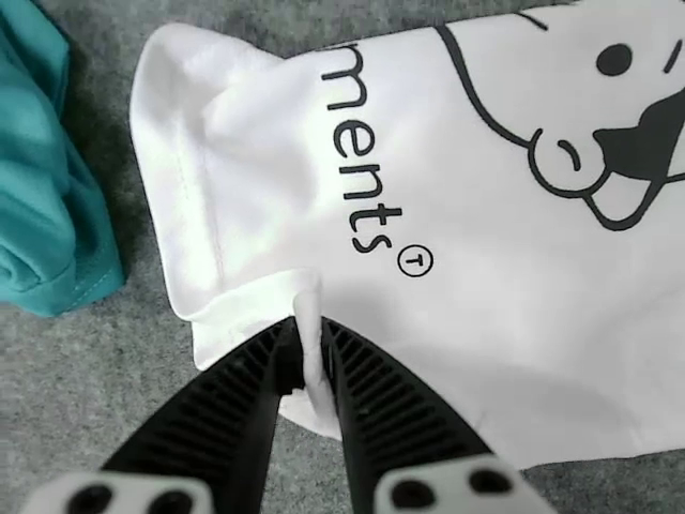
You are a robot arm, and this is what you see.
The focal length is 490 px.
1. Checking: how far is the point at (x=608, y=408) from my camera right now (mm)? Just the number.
168
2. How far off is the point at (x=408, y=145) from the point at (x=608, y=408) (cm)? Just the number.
11.4
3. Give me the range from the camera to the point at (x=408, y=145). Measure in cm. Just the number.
14.9
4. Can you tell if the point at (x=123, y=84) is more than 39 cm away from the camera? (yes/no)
No.
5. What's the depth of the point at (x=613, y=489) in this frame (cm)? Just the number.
18.8
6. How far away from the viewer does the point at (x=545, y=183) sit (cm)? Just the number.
15.2
